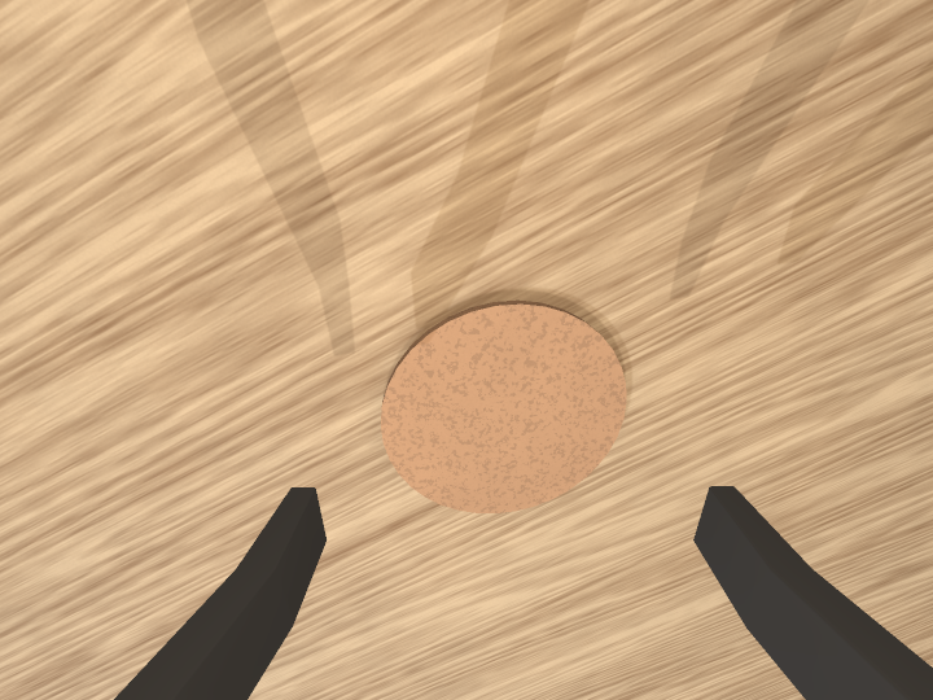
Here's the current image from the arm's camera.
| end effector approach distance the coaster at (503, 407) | 4.6 cm. |
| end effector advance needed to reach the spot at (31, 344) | 3.0 cm. |
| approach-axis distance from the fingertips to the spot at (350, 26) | 4.2 cm. |
